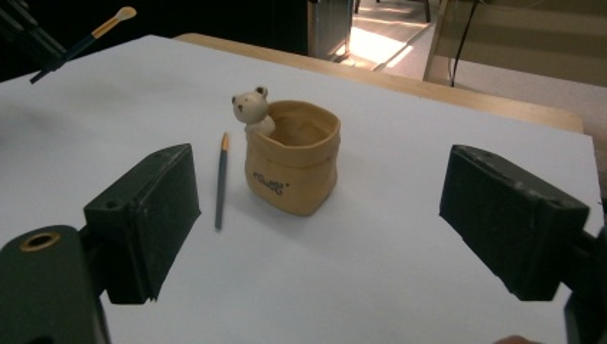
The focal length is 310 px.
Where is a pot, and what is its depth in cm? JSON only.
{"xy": [289, 166], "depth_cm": 24.2}
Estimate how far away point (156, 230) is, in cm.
7.6
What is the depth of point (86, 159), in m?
0.35
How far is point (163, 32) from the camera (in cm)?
140.4
